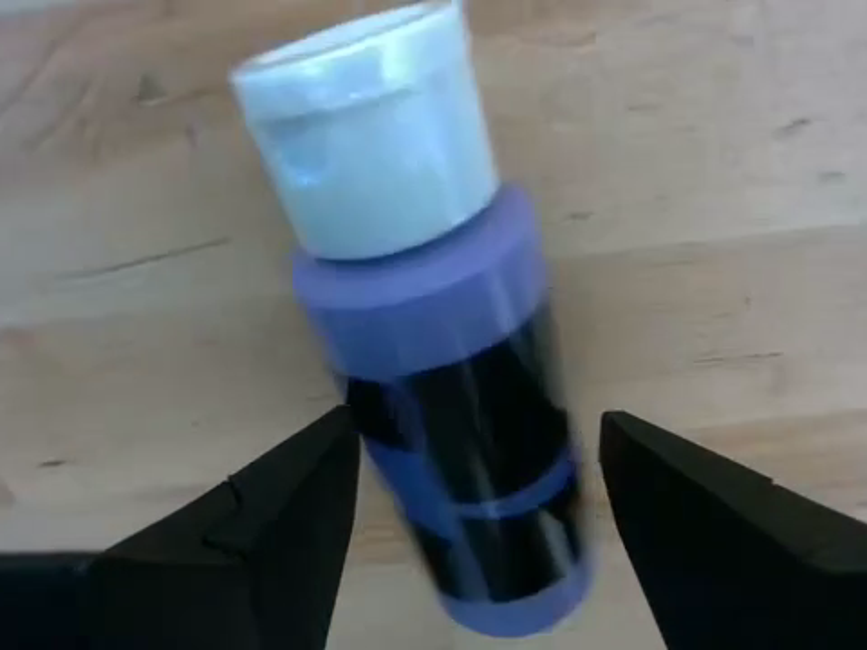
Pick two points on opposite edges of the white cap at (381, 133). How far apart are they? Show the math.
Physical span ≈ 2.8 cm
Edges: (266, 168), (481, 104)
Span in pixels = √((481 - 266)² + (168 - 104)²) = 224 px
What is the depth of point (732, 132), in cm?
8.9
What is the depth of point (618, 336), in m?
0.110
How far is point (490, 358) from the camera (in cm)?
7.9
